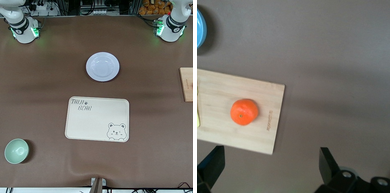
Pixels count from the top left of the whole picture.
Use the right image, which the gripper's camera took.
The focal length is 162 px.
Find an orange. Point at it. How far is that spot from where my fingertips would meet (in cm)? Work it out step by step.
Where the fingertips would meet: pixel (272, 155), depth: about 16.4 cm
Orange: pixel (244, 112), depth: about 43.5 cm
Ahead = object depth - fingertip depth = 43.5 - 16.4 = 27.1 cm
Right of the fingertips: about -9.2 cm
Down from the fingertips: about -1.6 cm
Total distance = sqrt(ahead^2 + right^2 + down^2) = sqrt(27.1^2 + (-9.2)^2 + (-1.6)^2) = 28.7 cm
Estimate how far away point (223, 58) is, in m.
0.47
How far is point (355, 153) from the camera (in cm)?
51.7
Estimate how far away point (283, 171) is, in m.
0.56
